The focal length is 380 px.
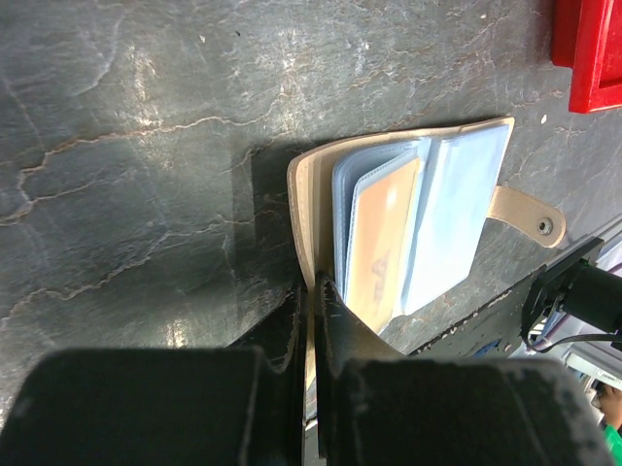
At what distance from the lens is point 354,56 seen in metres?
0.125

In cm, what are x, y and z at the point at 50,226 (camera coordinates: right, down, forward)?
(-6.3, -0.2, 8.9)

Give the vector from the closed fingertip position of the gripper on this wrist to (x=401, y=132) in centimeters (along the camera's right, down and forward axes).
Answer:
(3.7, -6.1, 0.6)

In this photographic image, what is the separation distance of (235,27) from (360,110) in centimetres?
5.4

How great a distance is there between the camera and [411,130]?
0.158 metres

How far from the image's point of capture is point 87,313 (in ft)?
0.337

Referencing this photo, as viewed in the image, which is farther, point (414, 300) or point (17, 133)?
point (414, 300)

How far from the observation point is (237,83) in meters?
0.104

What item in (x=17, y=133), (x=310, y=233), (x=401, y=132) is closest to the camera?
(x=17, y=133)

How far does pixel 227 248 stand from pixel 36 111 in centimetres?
6.2

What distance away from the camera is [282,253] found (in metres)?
0.141

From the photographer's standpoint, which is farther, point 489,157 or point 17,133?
point 489,157

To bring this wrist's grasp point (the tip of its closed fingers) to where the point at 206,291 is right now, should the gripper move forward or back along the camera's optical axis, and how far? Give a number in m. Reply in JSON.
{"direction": "back", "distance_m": 0.023}

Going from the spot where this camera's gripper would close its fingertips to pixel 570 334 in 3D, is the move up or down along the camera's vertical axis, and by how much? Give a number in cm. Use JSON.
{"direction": "down", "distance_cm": 11.5}

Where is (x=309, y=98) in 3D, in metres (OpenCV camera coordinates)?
(-0.002, -0.043, 0.121)

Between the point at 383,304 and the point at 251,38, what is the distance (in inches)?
4.84

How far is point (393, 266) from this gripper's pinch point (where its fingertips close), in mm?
42

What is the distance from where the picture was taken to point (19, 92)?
76 millimetres

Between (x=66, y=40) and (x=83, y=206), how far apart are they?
0.036 m

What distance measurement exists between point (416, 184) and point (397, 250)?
30 mm

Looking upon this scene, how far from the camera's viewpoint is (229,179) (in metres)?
0.114

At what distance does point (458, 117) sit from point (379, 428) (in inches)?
6.92

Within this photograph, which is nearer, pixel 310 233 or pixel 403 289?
pixel 310 233

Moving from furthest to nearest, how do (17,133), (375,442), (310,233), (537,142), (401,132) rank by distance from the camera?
1. (537,142)
2. (401,132)
3. (310,233)
4. (17,133)
5. (375,442)

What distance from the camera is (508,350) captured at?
1.364 ft

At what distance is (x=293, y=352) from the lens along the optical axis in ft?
0.252

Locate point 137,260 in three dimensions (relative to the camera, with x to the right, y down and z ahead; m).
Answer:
(-0.050, 0.007, 0.106)
